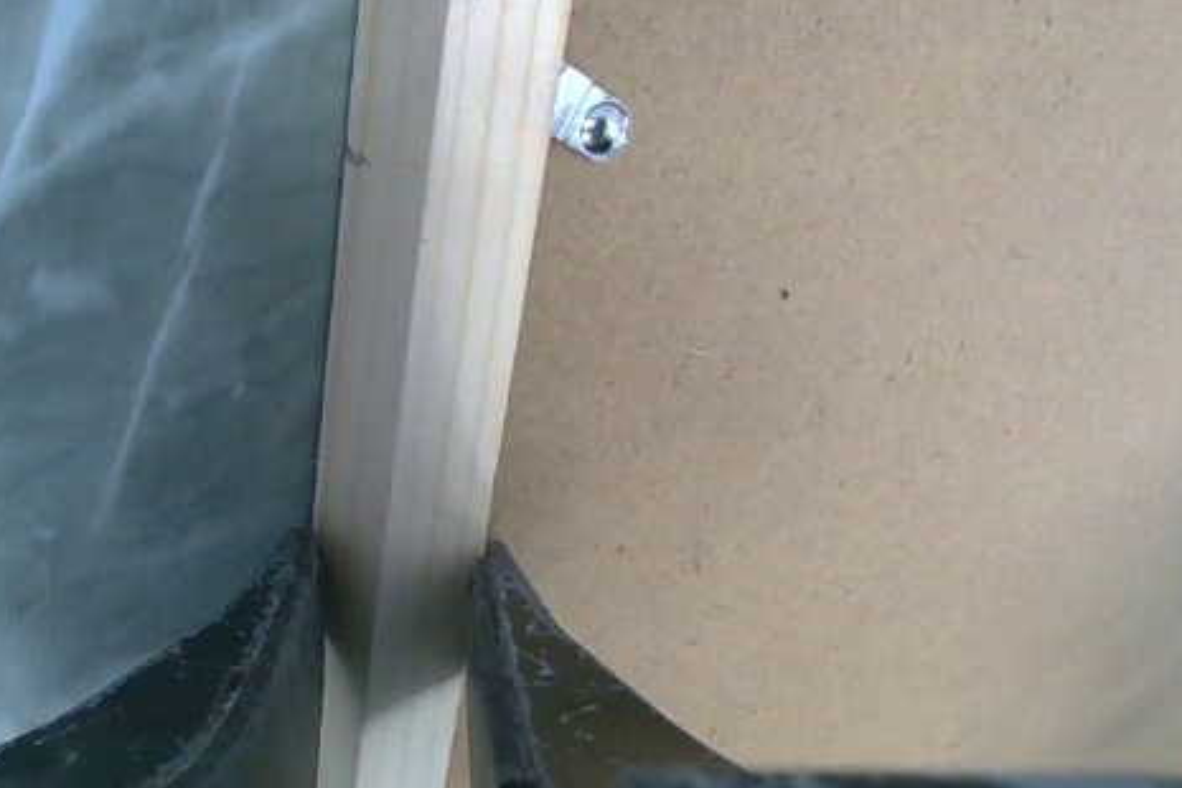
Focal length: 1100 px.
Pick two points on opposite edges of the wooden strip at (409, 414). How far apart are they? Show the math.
Actual span: about 2.2 cm
Endpoints: (327, 405), (501, 425)
Span in pixels = sqrt((501 - 327)^2 + (425 - 405)^2) = 175 px
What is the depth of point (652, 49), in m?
0.141
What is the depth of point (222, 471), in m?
0.140
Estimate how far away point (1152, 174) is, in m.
0.209
